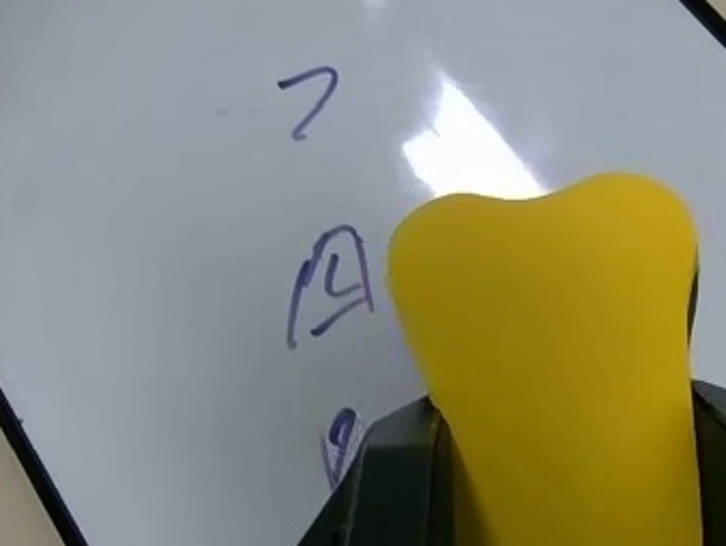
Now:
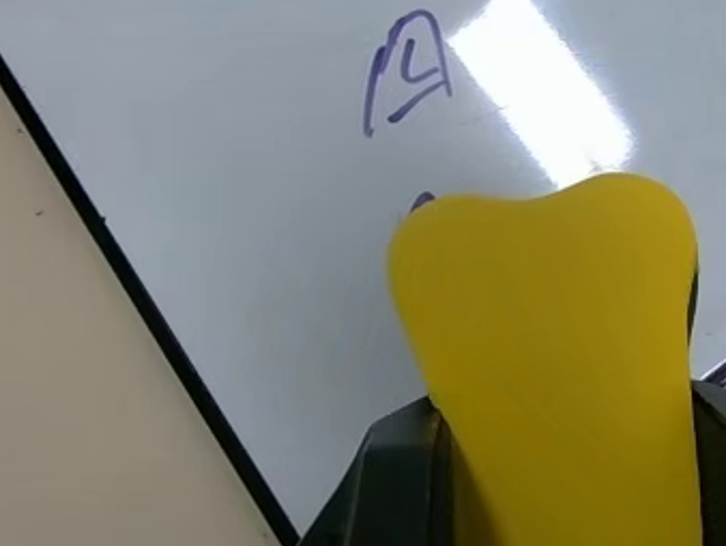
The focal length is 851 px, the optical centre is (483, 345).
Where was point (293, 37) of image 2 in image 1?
[219, 246]
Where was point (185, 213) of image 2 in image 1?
[104, 420]
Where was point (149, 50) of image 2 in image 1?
[74, 253]
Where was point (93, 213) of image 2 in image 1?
[8, 420]
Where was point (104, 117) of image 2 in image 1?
[25, 318]
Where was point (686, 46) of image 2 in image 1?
hidden
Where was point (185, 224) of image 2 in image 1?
[103, 431]
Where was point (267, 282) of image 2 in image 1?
[185, 493]
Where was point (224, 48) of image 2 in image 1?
[150, 254]
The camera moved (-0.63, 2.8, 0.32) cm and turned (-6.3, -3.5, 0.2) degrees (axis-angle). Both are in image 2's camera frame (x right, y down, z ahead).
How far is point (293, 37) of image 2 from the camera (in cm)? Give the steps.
In image 1: (219, 246)
Lens distortion: small
Without the rotation = (219, 246) rotated by (6.3, 3.5, -0.2) degrees = (270, 153)
Shift in y = 153 − 37 = 116 px
Pixels from centre = 153 − 345 = -192 px
Depth = (focal length × move down − pixels from centre × move ahead) / shift = (851 × 2.8 − (-192) × 0.32) / 116 = (2382.8 − (-61.44)) / 116 = 2444.24 / 116 = 21.1 cm
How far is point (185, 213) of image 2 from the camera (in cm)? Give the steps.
In image 1: (104, 420)
Lens distortion: small
Without the rotation = (104, 420) rotated by (6.3, 3.5, -0.2) degrees = (166, 327)
Shift in y = 327 − 213 = 114 px
Pixels from centre = 327 − 345 = -18 px
Depth = (focal length × move down − pixels from centre × move ahead) / shift = (851 × 2.8 − (-18) × 0.32) / 114 = (2382.8 − (-5.76)) / 114 = 2388.56 / 114 = 21.0 cm
